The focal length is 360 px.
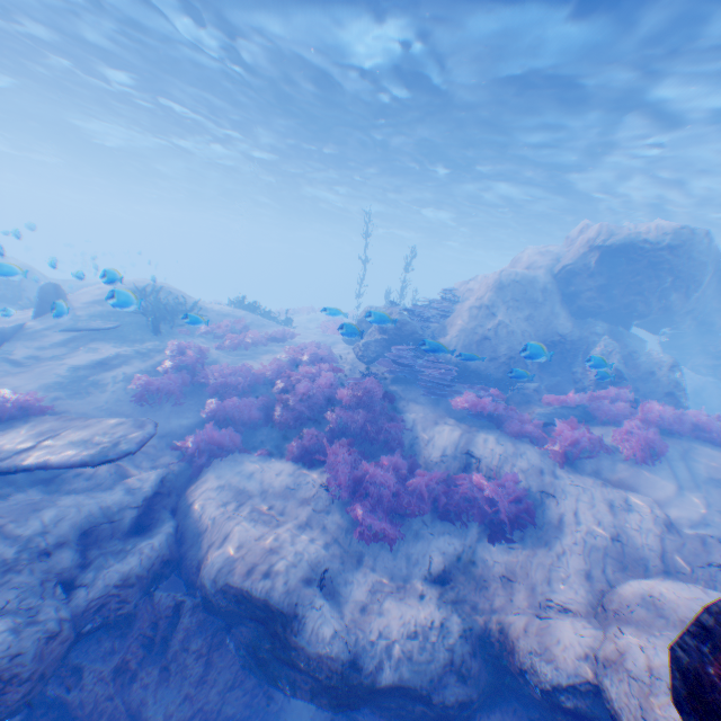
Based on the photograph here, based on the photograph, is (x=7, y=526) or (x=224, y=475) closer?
(x=7, y=526)

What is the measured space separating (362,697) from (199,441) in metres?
6.31

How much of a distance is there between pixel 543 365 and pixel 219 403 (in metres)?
11.6

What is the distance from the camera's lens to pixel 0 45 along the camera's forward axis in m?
16.8

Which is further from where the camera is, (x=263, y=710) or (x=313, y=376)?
(x=313, y=376)

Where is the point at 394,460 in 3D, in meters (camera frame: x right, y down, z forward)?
(0.85, 2.47, 8.92)

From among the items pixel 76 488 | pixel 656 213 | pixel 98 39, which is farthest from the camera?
pixel 656 213

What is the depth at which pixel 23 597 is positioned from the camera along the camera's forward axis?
16.5ft

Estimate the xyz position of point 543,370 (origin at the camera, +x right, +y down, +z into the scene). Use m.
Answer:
(6.90, 0.36, 13.59)

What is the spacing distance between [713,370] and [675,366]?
7.37 meters

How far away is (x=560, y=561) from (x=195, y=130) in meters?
28.2

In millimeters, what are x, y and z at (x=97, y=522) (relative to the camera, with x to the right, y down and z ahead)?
(-4717, 2899, 6465)

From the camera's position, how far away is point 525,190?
2334cm

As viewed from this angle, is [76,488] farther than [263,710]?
No

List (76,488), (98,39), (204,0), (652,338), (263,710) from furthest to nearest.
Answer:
(652,338) → (98,39) → (204,0) → (263,710) → (76,488)

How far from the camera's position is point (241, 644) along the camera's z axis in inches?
257

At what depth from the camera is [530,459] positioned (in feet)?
28.3

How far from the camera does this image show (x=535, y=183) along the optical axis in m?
21.8

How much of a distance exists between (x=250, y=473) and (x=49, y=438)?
158 inches

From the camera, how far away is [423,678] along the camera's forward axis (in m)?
5.54

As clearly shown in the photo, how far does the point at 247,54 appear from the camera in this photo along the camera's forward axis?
14.2 metres

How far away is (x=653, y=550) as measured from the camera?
6766 mm

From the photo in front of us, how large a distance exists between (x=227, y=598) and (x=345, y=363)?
8.56 m
